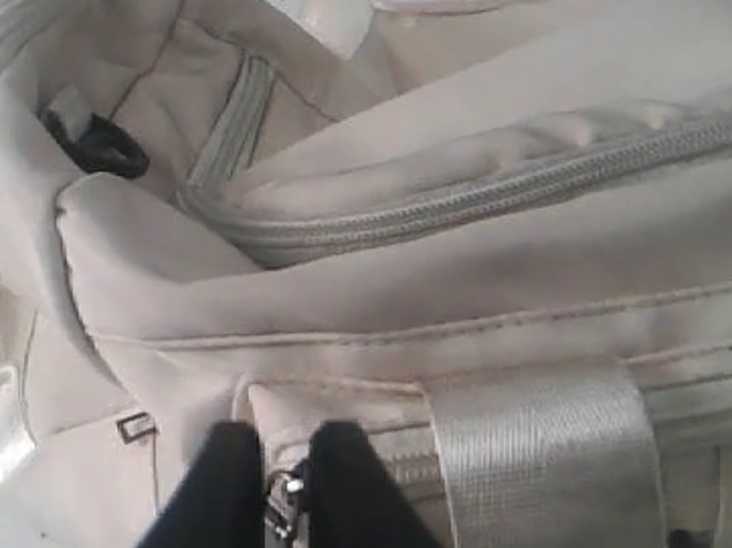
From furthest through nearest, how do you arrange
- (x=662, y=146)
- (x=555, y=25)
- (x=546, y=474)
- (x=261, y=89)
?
1. (x=555, y=25)
2. (x=261, y=89)
3. (x=662, y=146)
4. (x=546, y=474)

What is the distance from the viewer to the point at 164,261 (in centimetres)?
19.3

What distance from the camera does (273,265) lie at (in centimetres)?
21.4

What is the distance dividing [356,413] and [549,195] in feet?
0.209

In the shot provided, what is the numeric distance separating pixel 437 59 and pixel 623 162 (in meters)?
0.310

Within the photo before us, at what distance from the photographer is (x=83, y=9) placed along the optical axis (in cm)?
33.3

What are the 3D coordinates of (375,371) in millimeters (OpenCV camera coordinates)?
(2, 18, 186)

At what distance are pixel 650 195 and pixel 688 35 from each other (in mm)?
67

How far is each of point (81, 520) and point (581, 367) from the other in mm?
176

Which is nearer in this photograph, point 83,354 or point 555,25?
point 83,354

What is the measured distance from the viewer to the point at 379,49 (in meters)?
0.436

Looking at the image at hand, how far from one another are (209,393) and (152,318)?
0.059ft

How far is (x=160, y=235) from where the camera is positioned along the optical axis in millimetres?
201

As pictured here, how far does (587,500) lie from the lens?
0.177 m

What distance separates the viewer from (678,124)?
219 mm

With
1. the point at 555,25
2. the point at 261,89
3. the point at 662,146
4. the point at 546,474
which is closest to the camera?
the point at 546,474

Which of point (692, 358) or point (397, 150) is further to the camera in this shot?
point (397, 150)

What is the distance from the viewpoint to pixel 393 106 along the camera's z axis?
10.27 inches

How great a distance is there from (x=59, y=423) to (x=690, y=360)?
0.183m

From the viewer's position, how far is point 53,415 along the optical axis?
0.958 ft

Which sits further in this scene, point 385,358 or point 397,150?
point 397,150

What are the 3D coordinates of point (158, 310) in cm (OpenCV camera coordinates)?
(-3.9, 0.7, 18.6)

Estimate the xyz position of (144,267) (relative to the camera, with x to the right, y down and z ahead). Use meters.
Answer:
(-0.043, -0.001, 0.189)
